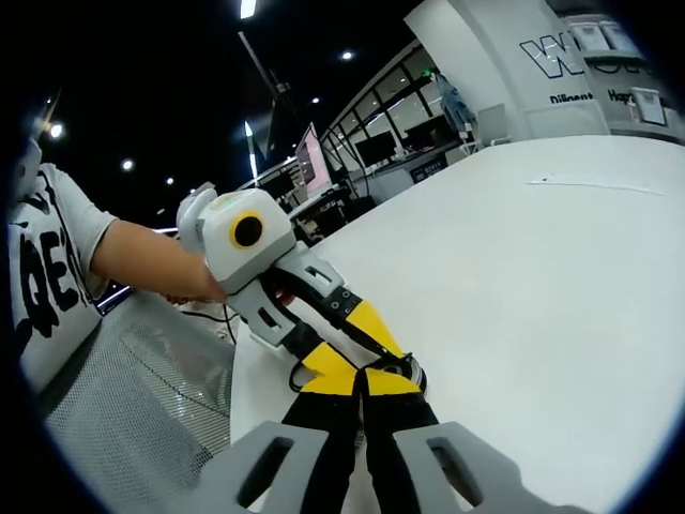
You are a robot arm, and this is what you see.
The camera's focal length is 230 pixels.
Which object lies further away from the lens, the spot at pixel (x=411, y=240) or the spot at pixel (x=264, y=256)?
The spot at pixel (x=411, y=240)
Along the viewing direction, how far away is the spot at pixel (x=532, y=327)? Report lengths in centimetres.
11.7 cm
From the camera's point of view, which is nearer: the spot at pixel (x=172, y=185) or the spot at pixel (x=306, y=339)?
The spot at pixel (x=306, y=339)
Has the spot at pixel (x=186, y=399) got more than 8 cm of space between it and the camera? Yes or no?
Yes
